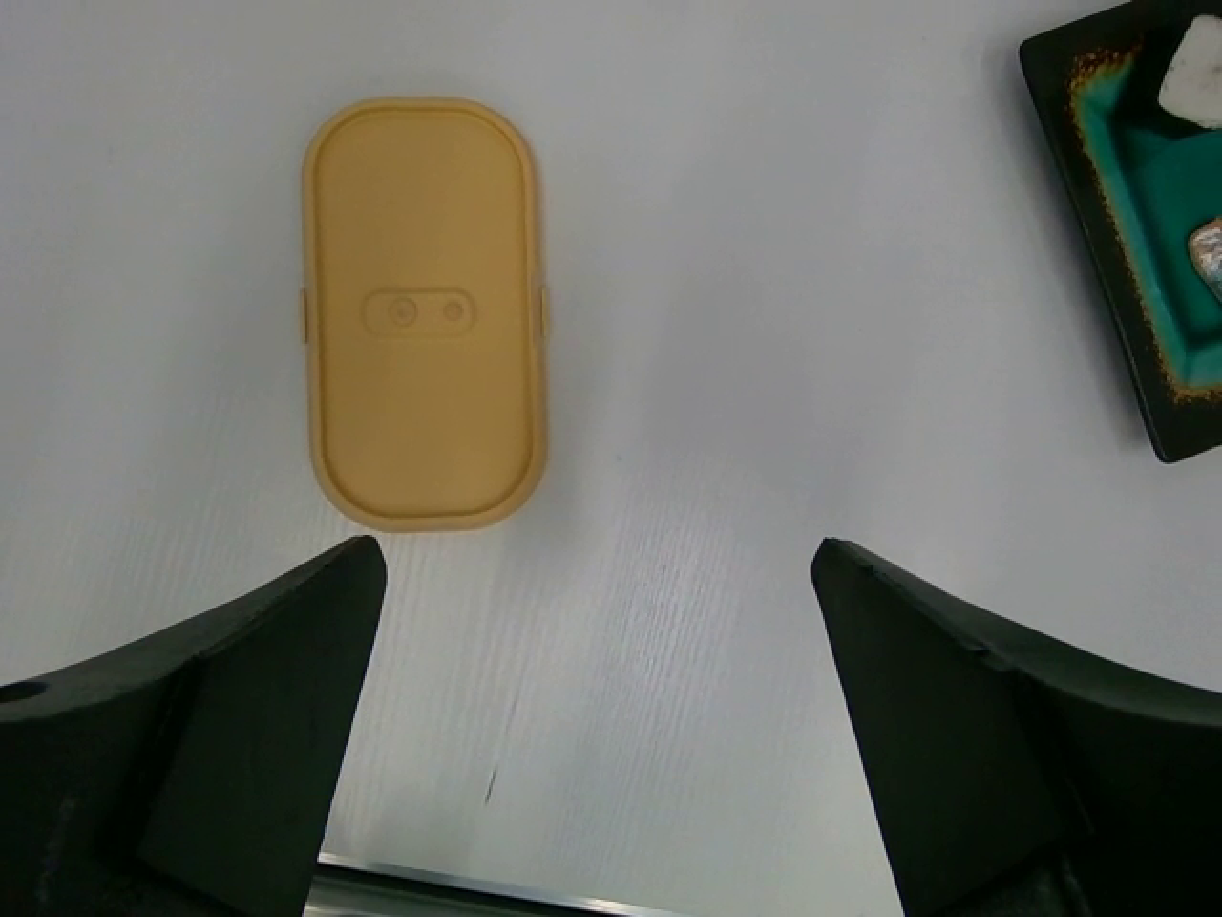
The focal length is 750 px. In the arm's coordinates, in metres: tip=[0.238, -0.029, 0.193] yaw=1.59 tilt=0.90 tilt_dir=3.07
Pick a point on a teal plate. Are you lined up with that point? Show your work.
Teal plate: at (1142, 172)
Going straight down, the gripper lands at: (561, 518)
Gap right in the image ≈ 0.272 m
Gap up in the image ≈ 0.165 m
Image right, in the arm's axes = (cos(yaw), sin(yaw)) = (cos(1.59), sin(1.59)) = (-0.019, 1.000)
Image up, in the arm's axes = (-sin(yaw), cos(yaw)) = (-1.000, -0.019)
Move = gap right × image right + gap up × image up = 0.272 × (-0.019, 1.000) + 0.165 × (-1.000, -0.019) = (-0.170, 0.269) m
New position = tip + move = (0.238, -0.029) + (-0.170, 0.269) = (0.068, 0.240) m
Length of the move = √((-0.170)² + 0.269²) = 0.318 m
Lined up (within 0.02 m)? 0.318 ≥ 0.02, so no
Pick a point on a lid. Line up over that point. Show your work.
Lid: at (422, 214)
Going straight down, the gripper lands at: (561, 518)
Gap right in the image ≈ -0.062 m
Gap up in the image ≈ 0.130 m
Image right, in the arm's axes = (cos(yaw), sin(yaw)) = (cos(1.59), sin(1.59)) = (-0.019, 1.000)
Image up, in the arm's axes = (-sin(yaw), cos(yaw)) = (-1.000, -0.019)
Move = gap right × image right + gap up × image up = -0.062 × (-0.019, 1.000) + 0.130 × (-1.000, -0.019) = (-0.129, -0.064) m
New position = tip + move = (0.238, -0.029) + (-0.129, -0.064) = (0.109, -0.093) m
Length of the move = √((-0.129)² + (-0.064)²) = 0.144 m
Lined up before the move (within 0.02 m)? 0.144 ≥ 0.02, so no
